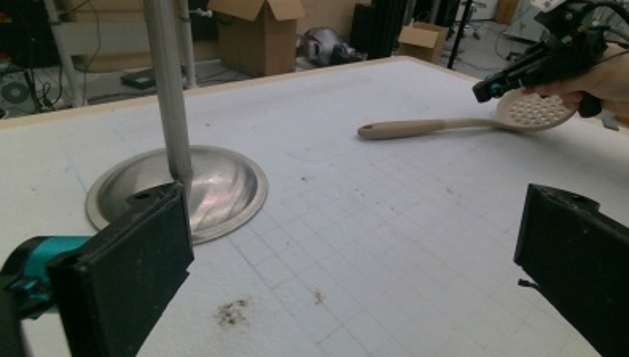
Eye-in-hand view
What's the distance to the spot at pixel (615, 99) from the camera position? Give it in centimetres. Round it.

39 centimetres.

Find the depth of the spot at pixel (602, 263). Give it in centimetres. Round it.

7 centimetres.

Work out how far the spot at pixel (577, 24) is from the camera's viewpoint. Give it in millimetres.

371 millimetres.

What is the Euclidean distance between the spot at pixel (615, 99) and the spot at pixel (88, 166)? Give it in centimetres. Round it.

57 centimetres.

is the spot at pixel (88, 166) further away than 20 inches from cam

No.

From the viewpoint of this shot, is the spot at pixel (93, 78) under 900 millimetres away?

No.

